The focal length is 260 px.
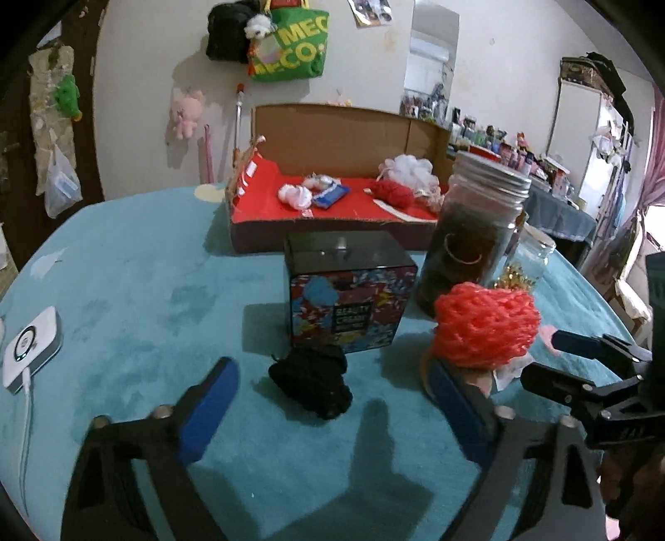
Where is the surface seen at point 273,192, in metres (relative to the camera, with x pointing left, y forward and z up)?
(0.082, 0.326, 0.132)

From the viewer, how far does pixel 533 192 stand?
0.75m

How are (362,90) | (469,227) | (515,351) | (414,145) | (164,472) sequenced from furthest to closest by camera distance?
(362,90), (414,145), (469,227), (515,351), (164,472)

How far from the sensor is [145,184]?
108.1cm

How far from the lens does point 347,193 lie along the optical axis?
1.243 ft

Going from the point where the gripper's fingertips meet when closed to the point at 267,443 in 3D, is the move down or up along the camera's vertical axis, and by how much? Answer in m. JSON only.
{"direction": "down", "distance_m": 0.045}

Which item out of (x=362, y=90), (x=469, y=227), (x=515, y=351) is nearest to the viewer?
(x=515, y=351)

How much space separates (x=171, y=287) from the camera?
19.0 cm

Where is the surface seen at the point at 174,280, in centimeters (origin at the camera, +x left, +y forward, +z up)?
(14.3, 19.8, 0.8)

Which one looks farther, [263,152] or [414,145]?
[414,145]

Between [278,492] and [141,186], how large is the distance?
162.1 centimetres

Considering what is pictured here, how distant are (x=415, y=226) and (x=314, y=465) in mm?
218

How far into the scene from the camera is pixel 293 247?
0.13 metres

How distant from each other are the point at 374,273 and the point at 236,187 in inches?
7.00

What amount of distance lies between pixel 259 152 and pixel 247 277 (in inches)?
11.63

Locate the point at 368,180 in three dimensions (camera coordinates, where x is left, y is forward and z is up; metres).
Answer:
(-0.068, 0.454, 0.207)

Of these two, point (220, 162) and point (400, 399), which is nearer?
point (400, 399)

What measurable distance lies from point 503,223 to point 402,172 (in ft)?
0.95

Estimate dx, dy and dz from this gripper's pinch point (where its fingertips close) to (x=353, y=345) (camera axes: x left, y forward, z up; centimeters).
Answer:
(-1.4, 2.9, -0.1)

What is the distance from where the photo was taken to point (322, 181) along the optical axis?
0.37m

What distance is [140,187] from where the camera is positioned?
3.546ft

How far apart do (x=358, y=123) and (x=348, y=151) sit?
0.06m

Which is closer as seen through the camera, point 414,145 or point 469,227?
point 469,227

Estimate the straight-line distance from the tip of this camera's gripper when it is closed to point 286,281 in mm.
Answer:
46

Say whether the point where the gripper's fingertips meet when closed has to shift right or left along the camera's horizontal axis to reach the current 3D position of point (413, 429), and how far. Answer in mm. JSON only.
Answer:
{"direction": "right", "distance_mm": 46}

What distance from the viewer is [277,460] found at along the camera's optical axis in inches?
4.16

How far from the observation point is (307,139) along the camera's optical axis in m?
0.39
